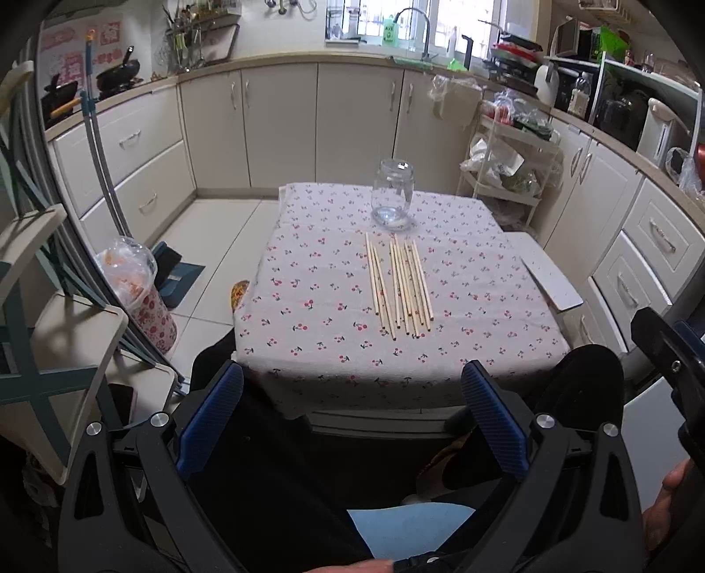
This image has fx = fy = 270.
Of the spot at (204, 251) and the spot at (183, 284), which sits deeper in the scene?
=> Probably the spot at (204, 251).
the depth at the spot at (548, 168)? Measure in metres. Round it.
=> The spot at (548, 168) sits about 0.88 m away.
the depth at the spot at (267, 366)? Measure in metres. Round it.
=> Close to 0.31 m.
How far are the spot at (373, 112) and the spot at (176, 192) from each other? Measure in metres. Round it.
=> They're about 1.09 m apart.
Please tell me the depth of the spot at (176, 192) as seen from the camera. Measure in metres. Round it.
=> It's roughly 1.19 m from the lens.
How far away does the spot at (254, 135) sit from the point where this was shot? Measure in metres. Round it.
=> The camera is 1.14 m from the spot at (254, 135).
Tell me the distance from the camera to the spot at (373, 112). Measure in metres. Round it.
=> Estimated at 1.04 m.
